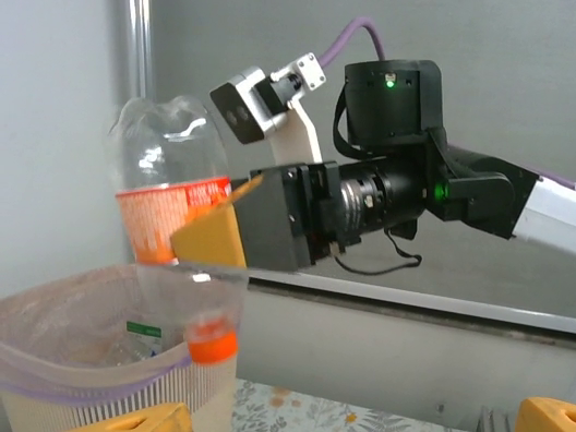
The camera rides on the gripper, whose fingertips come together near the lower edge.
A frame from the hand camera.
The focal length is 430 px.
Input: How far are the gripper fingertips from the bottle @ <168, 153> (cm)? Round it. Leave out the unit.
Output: 20
